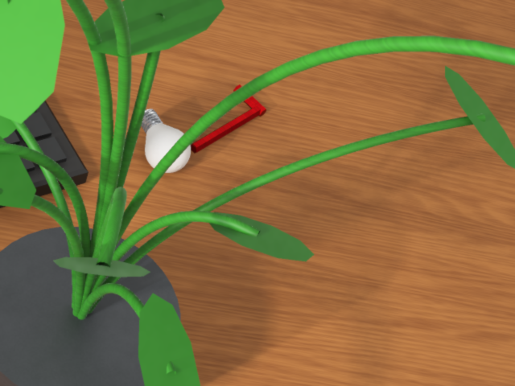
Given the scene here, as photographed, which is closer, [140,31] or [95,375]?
[140,31]

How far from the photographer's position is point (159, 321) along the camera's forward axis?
0.377 meters

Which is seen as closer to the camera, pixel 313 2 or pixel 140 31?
pixel 140 31

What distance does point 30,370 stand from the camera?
1.452 feet

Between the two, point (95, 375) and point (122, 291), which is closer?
point (122, 291)

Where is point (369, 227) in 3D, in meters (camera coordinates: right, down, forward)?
(0.067, 0.021, 0.651)

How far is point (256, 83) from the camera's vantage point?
318 millimetres

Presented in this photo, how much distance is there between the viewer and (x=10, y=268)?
46.9 cm

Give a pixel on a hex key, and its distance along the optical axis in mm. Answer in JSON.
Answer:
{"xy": [231, 125], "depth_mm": 661}

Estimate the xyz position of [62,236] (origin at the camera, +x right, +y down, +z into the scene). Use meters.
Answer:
(-0.088, 0.020, 0.486)

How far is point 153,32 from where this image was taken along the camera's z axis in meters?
0.326

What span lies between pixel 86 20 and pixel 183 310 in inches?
11.65

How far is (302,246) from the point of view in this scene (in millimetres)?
376

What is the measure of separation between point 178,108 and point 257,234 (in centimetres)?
29.3

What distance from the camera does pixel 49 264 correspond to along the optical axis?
0.476 metres

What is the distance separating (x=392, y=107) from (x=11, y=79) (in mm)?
515

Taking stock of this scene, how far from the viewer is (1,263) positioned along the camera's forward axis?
0.469 metres

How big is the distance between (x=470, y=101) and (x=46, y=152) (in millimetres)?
242
